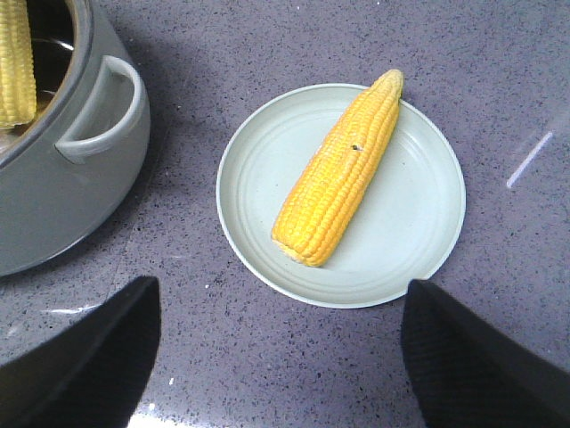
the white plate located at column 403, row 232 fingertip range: 25.3 cm
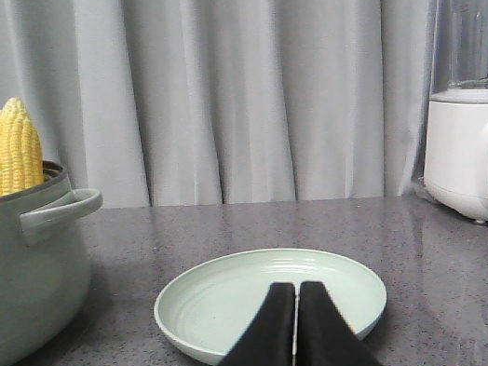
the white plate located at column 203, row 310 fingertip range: 31.1 cm
